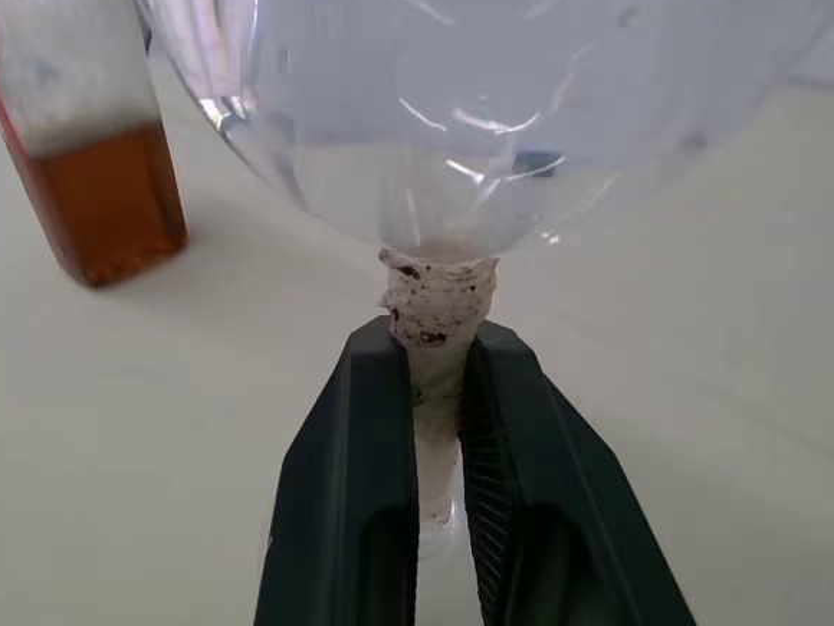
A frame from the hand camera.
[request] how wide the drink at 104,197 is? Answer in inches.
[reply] approx. 2.2 in
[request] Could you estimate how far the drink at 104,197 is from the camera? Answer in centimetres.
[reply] approx. 23.6 cm
